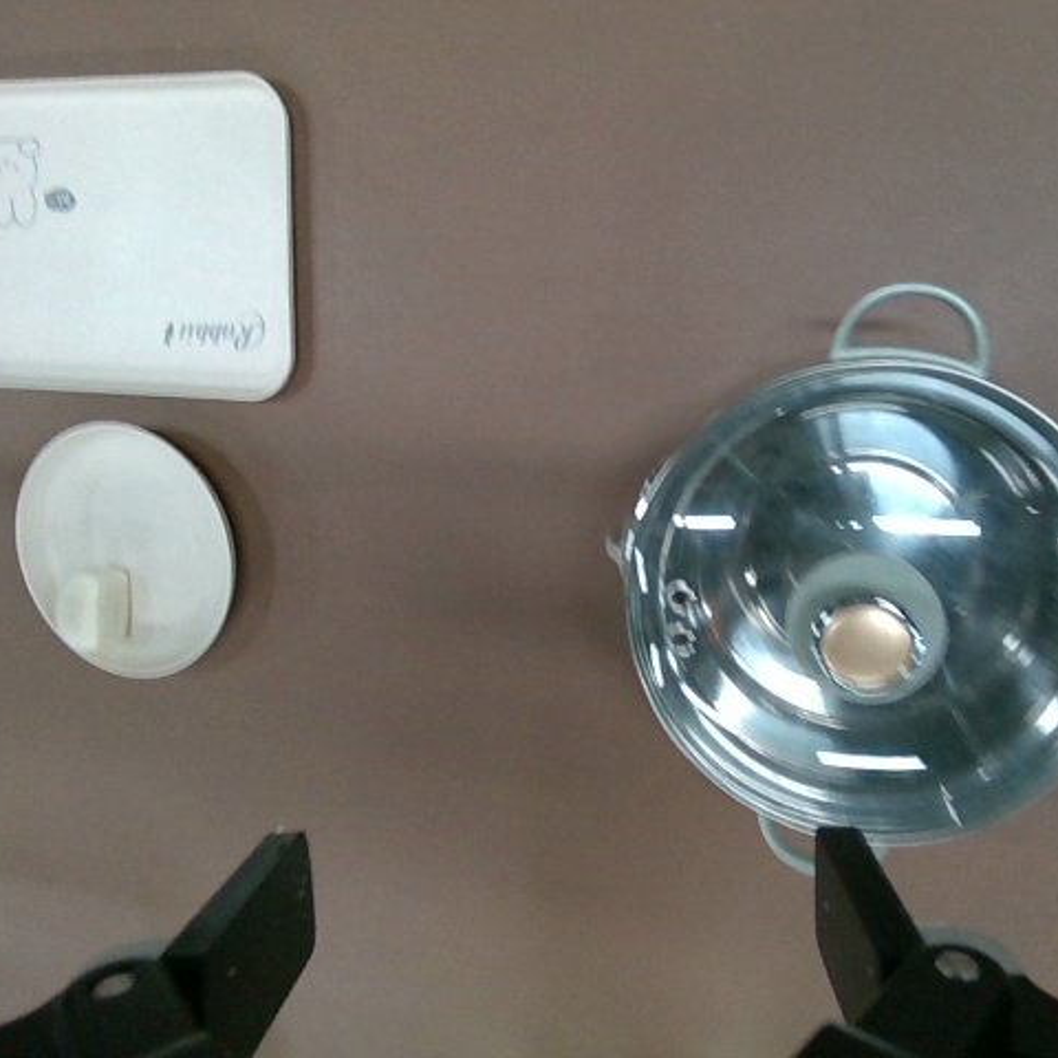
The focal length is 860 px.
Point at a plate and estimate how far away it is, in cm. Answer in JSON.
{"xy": [148, 519], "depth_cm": 66.3}
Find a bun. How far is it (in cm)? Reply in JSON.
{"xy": [98, 611], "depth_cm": 67.2}
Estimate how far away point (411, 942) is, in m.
0.676
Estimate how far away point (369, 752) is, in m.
0.655
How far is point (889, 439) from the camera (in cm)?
47.9
